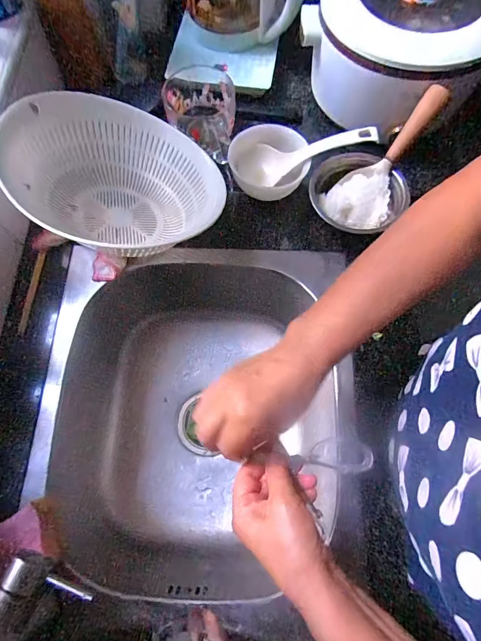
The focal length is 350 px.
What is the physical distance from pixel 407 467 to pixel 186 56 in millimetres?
728

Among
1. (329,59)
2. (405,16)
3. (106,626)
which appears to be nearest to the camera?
(106,626)

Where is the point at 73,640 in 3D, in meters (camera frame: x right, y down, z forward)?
(-0.148, 0.284, 0.294)

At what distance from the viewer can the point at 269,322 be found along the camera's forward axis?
60.8 centimetres

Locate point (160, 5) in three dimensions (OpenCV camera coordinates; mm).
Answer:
(-134, -514, 600)

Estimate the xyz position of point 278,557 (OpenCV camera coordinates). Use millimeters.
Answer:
(30, 188, 270)

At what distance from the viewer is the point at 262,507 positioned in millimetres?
304

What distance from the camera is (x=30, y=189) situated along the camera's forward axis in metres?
0.448

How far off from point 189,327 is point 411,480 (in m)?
0.404

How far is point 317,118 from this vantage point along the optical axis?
62.4cm

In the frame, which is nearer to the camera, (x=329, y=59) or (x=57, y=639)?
(x=57, y=639)

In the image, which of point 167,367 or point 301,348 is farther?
point 167,367

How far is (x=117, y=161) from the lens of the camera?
0.533 meters

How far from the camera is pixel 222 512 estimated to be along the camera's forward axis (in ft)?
1.776

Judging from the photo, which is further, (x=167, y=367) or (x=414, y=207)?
(x=167, y=367)

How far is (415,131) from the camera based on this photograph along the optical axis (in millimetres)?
501

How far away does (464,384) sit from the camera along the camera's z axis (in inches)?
10.22

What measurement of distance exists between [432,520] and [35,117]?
61.4 centimetres

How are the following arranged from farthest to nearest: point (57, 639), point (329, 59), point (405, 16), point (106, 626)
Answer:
point (329, 59) → point (405, 16) → point (106, 626) → point (57, 639)

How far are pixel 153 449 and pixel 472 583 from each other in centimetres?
48.3

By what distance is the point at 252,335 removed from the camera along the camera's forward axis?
62.4 cm

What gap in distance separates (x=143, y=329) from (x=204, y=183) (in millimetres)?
248

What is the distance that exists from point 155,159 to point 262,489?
47.9 cm
